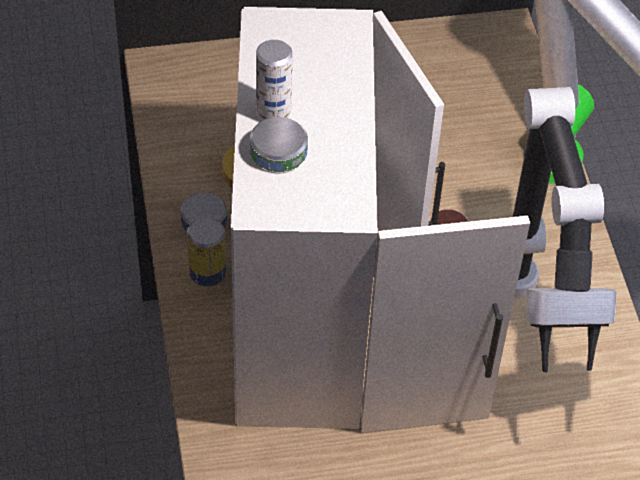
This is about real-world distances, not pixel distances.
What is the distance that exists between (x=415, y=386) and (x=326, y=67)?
0.538m

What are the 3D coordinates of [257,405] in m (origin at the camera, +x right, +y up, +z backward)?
(-0.103, -0.272, -2.698)

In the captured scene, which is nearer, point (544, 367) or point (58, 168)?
point (544, 367)

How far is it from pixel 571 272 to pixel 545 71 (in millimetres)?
520

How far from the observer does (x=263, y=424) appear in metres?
2.744

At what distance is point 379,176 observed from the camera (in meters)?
2.831

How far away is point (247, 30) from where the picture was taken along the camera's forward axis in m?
2.574

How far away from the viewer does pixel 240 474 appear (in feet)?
8.838

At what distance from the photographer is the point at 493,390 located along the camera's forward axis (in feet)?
8.869

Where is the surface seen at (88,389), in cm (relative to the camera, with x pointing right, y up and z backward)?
(-53.5, -34.6, -379.9)

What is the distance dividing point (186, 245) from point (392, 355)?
56.7cm

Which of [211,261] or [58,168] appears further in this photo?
[58,168]

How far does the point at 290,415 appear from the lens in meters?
2.722

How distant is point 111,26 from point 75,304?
941 millimetres

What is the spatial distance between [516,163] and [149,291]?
1153mm

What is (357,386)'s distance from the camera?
8.696 feet

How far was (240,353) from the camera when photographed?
257.7cm

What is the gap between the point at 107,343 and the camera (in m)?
3.879

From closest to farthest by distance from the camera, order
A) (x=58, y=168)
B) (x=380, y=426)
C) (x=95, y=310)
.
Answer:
(x=380, y=426) → (x=95, y=310) → (x=58, y=168)

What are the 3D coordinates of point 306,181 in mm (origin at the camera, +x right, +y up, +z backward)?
(-20, 85, -2389)

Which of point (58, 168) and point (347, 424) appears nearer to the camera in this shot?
point (347, 424)

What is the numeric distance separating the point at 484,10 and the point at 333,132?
1022 millimetres

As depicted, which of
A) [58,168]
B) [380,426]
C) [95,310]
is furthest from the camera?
[58,168]
